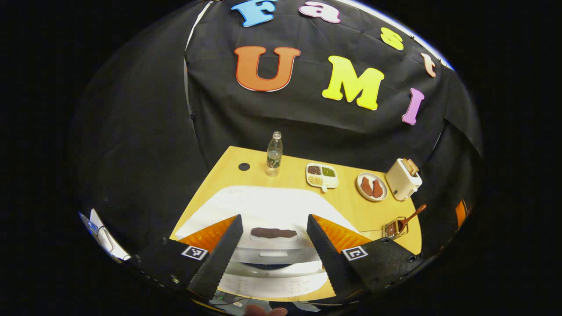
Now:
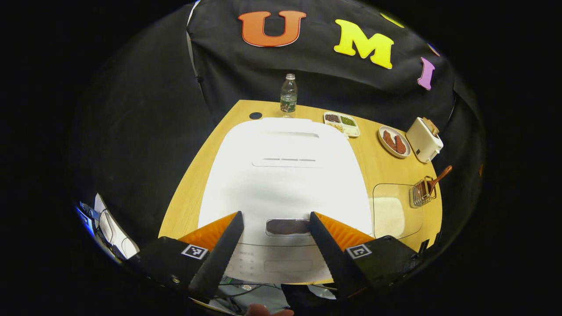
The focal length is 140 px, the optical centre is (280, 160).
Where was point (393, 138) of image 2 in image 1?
[371, 182]
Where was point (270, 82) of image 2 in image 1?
[259, 129]
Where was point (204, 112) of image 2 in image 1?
[195, 151]
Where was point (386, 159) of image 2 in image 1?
[362, 206]
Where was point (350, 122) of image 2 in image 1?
[330, 173]
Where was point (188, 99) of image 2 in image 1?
[181, 138]
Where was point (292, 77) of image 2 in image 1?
[278, 136]
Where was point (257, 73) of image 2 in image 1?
[247, 119]
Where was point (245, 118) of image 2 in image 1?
[234, 168]
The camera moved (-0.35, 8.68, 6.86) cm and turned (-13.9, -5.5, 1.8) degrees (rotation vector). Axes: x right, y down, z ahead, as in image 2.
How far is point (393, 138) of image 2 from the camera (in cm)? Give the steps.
In image 1: (371, 182)
Lens distortion: too large to triangulate
Depth by eye: about 46.6 cm
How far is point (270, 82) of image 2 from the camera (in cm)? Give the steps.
In image 1: (259, 129)
Lens distortion: too large to triangulate
Depth by eye: about 58.3 cm
